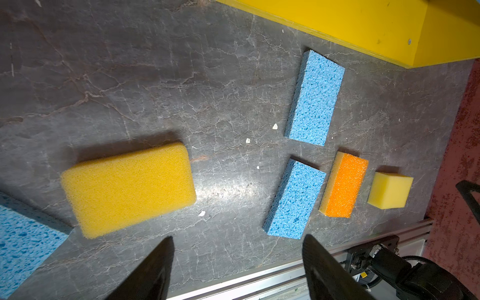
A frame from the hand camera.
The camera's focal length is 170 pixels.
Input: What's the lateral misalignment of the blue sponge @ x=320, y=75 relative to the jaws?
Output: The lateral offset of the blue sponge @ x=320, y=75 from the gripper fingertips is 126 millimetres to the right.
Input: Guess how far the blue sponge @ x=320, y=75 is from the lens.
Output: In camera coordinates, the blue sponge @ x=320, y=75 has a depth of 251 millimetres.
Input: Quick one: lateral offset from the jaws to the thick yellow sponge @ x=125, y=189?
Output: Centering the tool tip on the thick yellow sponge @ x=125, y=189 calls for a sideways translation of 112 millimetres to the left.
Input: As the gripper's camera sees it, which way, up or down, to aim at the blue sponge @ x=320, y=75?
Output: In the wrist camera frame, the gripper points at the blue sponge @ x=320, y=75 by going up.
